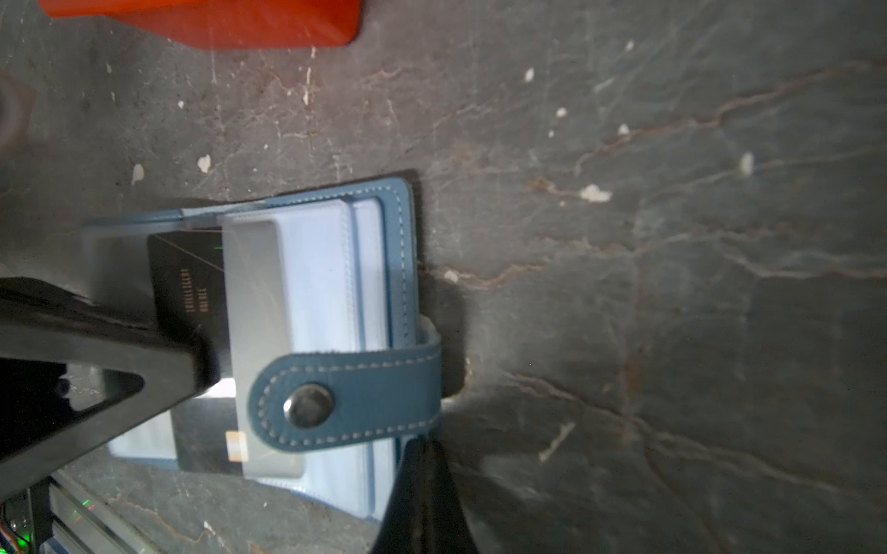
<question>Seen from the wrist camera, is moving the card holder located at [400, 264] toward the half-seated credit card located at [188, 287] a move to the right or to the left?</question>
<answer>left</answer>
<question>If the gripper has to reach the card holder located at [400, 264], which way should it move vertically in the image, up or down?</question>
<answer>up</answer>
